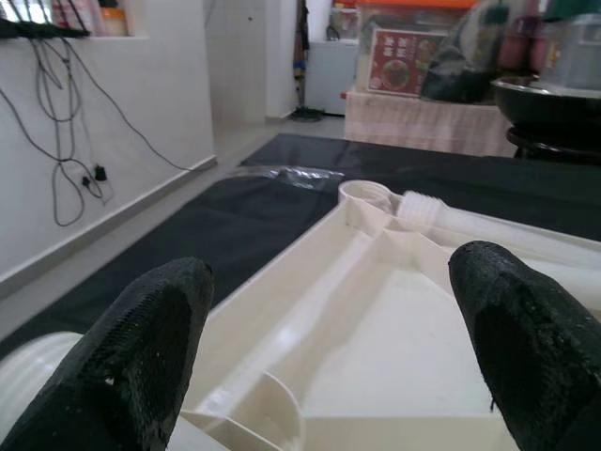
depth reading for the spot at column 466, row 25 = 41in
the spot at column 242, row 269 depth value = 13in
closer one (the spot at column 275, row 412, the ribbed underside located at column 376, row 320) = the spot at column 275, row 412
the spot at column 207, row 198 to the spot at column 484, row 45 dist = 40in
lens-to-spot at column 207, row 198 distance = 18in
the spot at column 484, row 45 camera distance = 42in
